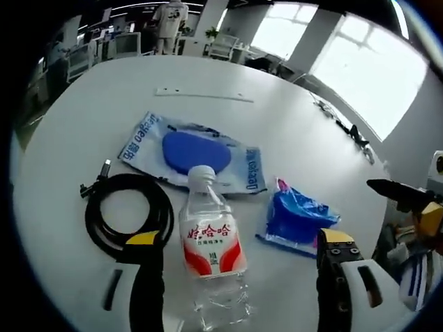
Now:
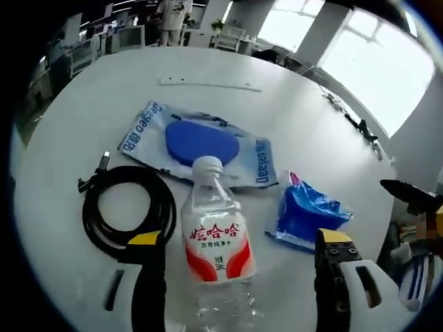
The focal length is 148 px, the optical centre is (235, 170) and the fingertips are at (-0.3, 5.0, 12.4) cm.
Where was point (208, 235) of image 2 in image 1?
[203, 234]
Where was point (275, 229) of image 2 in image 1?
[264, 232]
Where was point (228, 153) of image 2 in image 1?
[221, 162]
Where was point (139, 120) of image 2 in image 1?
[138, 130]
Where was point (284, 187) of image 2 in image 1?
[272, 193]
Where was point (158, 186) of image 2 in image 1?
[157, 193]
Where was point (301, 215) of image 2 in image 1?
[289, 219]
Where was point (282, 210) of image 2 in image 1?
[270, 214]
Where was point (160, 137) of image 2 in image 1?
[157, 147]
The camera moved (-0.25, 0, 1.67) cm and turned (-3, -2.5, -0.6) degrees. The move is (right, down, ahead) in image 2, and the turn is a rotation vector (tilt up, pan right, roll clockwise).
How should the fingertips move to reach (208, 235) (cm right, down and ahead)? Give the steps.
In image 1: (203, 234)
Lens distortion: too large to triangulate
Depth by eye ~ 9.4 cm
Right of the camera ~ -1.9 cm
Down from the camera ~ 4.4 cm
From the fingertips = (right, down, depth) - fingertips = (-1.9, 4.4, 9.4) - (-0.3, 5.0, 12.4) = (-1.6, -0.6, -3.0) cm
Between the fingers? maybe
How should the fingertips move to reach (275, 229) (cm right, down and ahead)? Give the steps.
In image 1: (264, 232)
Lens distortion: small
Without the rotation = (264, 232) rotated by (3, 2.5, 0.6) degrees = (269, 224)
Shift in x = 269 - 275 = -6 px, too small to triangulate
Depth by eye ~ 15.8 cm
Right of the camera ~ 4.6 cm
Down from the camera ~ 6.9 cm
From the fingertips = (right, down, depth) - fingertips = (4.6, 6.9, 15.8) - (-0.3, 5.0, 12.4) = (4.9, 1.9, 3.4) cm
Between the fingers? no
